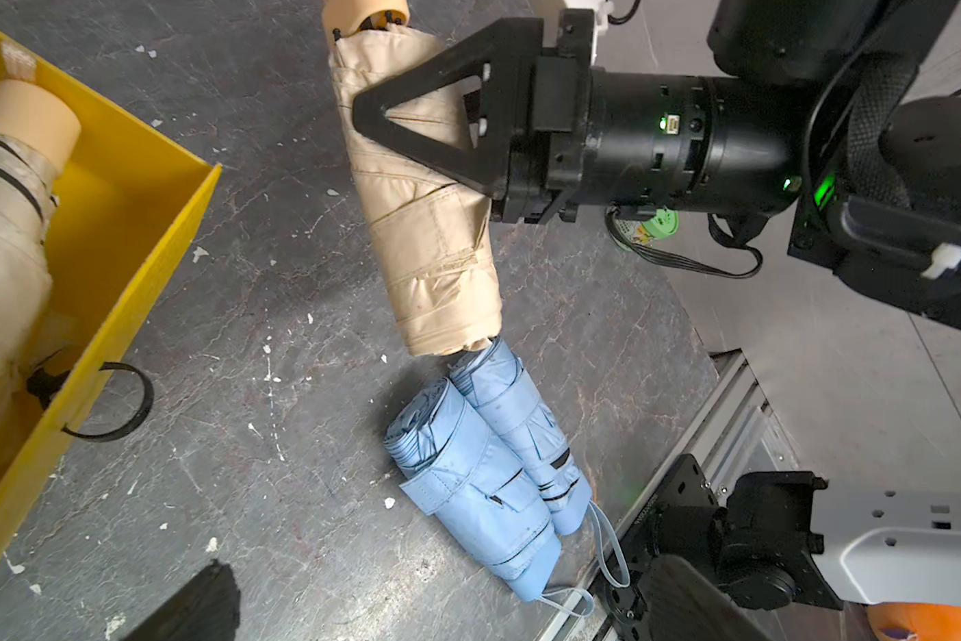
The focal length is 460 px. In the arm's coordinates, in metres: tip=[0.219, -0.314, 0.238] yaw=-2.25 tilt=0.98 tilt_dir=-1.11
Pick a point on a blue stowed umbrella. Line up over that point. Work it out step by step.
Blue stowed umbrella: pixel (469, 485)
Spot straight below the gripper: (247, 554)
Error right in the image ≈ 0.131 m
Error up in the image ≈ 0.039 m
Image right, in the arm's axes = (cos(yaw), sin(yaw)) = (cos(-2.25), sin(-2.25)) = (-0.628, -0.778)
Image up, in the arm's axes = (-sin(yaw), cos(yaw)) = (0.778, -0.628)
Move = error right * image right + error up * image up = 0.131 * (-0.628, -0.778) + 0.039 * (0.778, -0.628) = (-0.052, -0.126) m
New position = tip + move = (0.219, -0.314) + (-0.052, -0.126) = (0.167, -0.440) m
Length of the move = sqrt((-0.052)^2 + (-0.126)^2) = 0.136 m
Lined up before the move (within 0.02 m)? 0.136 >= 0.02, so no
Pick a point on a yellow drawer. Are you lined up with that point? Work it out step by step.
Yellow drawer: pixel (141, 174)
Spot straight below the gripper: (247, 554)
Error right in the image ≈ -0.084 m
Error up in the image ≈ 0.148 m
Image right, in the arm's axes = (cos(yaw), sin(yaw)) = (cos(-2.25), sin(-2.25)) = (-0.628, -0.778)
Image up, in the arm's axes = (-sin(yaw), cos(yaw)) = (0.778, -0.628)
Move = error right * image right + error up * image up = -0.084 * (-0.628, -0.778) + 0.148 * (0.778, -0.628) = (0.168, -0.028) m
New position = tip + move = (0.219, -0.314) + (0.168, -0.028) = (0.387, -0.342) m
Length of the move = sqrt(0.168^2 + (-0.028)^2) = 0.170 m
Lined up (within 0.02 m)? 0.170 >= 0.02, so no
